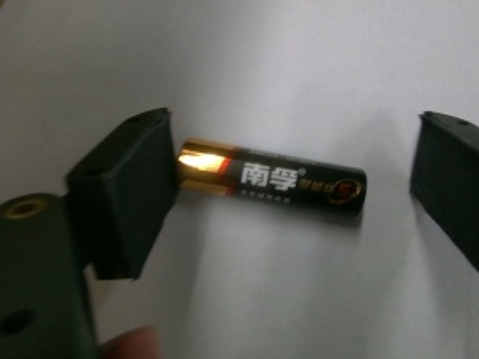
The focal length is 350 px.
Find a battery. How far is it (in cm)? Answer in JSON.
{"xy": [221, 169], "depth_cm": 9.1}
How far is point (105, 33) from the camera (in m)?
0.113
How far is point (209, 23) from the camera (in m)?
0.116
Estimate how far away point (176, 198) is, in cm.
9.8
